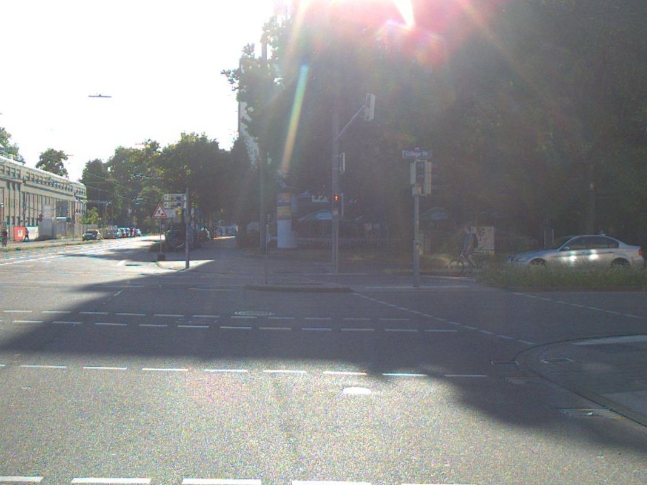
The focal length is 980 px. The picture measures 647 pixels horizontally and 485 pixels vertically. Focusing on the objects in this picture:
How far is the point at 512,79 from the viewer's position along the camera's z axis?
42066 millimetres

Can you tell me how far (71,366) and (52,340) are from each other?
2643mm

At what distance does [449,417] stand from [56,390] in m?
3.77

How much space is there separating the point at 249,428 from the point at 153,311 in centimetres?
1107

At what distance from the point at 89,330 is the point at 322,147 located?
104 ft

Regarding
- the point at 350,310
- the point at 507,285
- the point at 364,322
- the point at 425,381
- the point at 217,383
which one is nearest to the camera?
the point at 217,383

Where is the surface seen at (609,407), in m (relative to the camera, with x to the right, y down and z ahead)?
(2.75, 1.51, 9.65)

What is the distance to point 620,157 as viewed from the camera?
144ft

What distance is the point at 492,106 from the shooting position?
42.6 metres

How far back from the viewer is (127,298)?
2153 cm

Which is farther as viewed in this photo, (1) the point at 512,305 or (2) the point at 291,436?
(1) the point at 512,305

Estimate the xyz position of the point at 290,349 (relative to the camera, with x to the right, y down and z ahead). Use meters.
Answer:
(-0.46, 1.41, 13.54)

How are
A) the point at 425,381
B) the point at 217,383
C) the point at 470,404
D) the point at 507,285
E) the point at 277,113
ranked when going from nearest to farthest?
the point at 470,404 → the point at 217,383 → the point at 425,381 → the point at 507,285 → the point at 277,113

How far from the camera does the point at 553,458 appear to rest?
23.7ft

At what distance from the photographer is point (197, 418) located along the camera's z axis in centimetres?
841

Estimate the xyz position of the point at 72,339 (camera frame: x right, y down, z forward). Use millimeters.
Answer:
(-3584, 1329, 13808)

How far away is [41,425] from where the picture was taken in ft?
25.5

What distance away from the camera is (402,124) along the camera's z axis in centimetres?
4377

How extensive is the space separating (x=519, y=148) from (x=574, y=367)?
1243 inches

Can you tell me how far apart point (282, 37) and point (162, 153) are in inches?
919

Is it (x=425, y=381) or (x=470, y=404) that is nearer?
(x=470, y=404)

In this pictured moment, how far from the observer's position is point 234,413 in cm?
860

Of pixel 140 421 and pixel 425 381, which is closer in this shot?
pixel 140 421
